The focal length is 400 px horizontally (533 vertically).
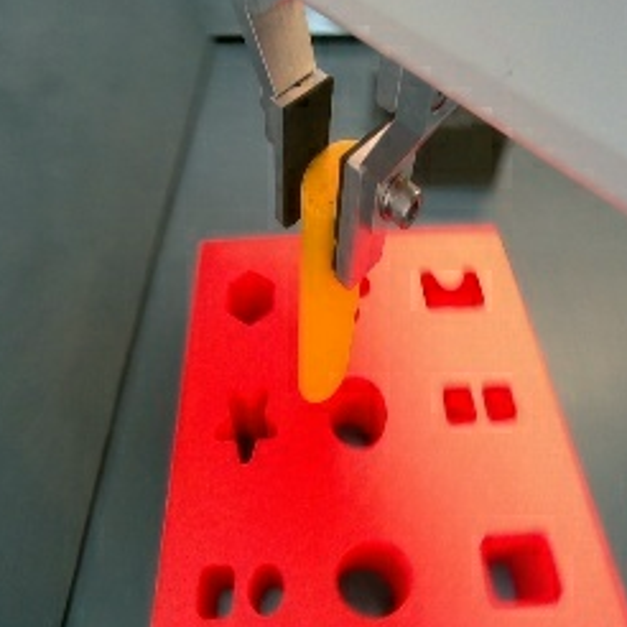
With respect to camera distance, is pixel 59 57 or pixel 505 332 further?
pixel 59 57

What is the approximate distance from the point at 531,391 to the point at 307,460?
14.2cm

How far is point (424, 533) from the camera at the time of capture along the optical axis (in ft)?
0.69

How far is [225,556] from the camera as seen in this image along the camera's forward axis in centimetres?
20.3

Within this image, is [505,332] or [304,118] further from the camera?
[505,332]

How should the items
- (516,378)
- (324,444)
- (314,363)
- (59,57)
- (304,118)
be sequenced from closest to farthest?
(304,118) → (314,363) → (324,444) → (516,378) → (59,57)

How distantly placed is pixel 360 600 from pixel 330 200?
179mm

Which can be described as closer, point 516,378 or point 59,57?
point 516,378

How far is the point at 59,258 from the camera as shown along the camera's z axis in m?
0.28

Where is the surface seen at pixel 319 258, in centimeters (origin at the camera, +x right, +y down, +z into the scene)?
(0.2, -1.5, 14.8)

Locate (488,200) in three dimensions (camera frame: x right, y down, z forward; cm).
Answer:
(17.3, -8.4, 40.0)

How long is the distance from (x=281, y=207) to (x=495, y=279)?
20.2 centimetres

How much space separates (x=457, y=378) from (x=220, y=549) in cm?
15.8

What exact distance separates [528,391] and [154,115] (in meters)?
0.39

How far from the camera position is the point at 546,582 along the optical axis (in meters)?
0.21

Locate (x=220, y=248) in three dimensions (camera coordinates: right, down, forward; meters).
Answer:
(-0.070, -0.037, 0.299)

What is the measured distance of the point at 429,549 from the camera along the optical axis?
0.21m

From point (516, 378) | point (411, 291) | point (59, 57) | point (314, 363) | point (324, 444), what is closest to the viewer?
point (314, 363)

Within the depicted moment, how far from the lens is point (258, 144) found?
0.44 metres

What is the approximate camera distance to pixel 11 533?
21.7 cm

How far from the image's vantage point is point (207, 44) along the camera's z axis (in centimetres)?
52.4

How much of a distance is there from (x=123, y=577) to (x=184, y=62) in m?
0.42

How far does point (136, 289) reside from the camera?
332 millimetres
